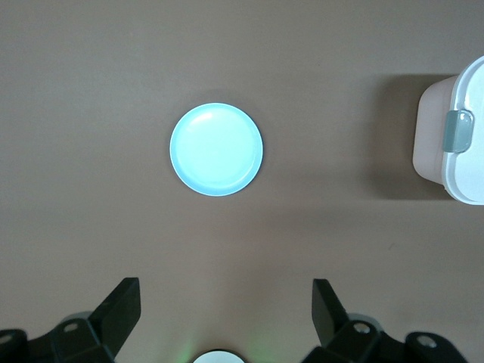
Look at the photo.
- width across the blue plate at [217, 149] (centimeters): 18.7
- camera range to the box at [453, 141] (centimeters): 45.5
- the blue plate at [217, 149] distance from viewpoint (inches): 23.7
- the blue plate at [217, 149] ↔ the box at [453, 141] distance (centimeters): 40.9
